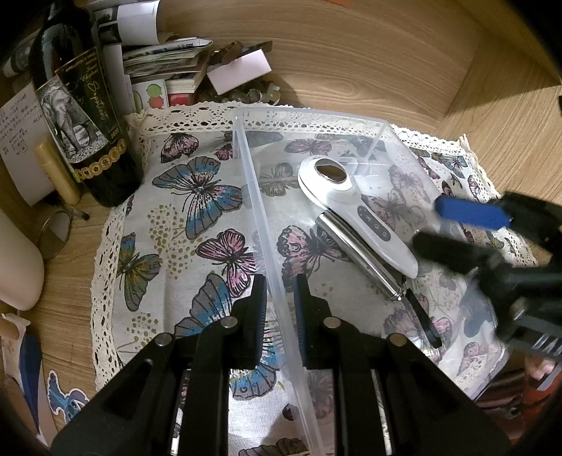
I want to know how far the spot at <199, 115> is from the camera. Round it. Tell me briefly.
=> I'd estimate 20 cm.
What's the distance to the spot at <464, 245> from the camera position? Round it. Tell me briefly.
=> About 8 cm from the camera.
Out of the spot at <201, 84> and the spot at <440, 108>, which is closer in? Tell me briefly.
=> The spot at <201, 84>.
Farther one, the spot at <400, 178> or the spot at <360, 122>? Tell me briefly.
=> The spot at <400, 178>, I'd say.
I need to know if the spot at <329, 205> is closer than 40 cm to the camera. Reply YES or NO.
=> YES.
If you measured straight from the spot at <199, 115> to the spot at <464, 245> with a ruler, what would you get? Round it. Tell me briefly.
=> It comes to 26 cm.
